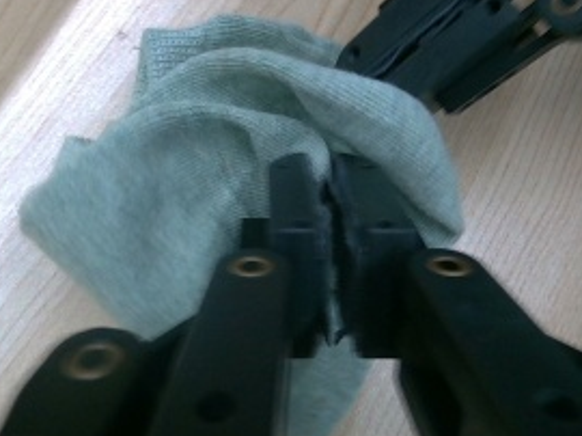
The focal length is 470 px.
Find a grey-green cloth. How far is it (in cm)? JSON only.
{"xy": [145, 197], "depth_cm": 9.8}
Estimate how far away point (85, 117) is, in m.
0.122
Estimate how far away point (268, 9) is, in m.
0.133
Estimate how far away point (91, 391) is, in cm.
5.4
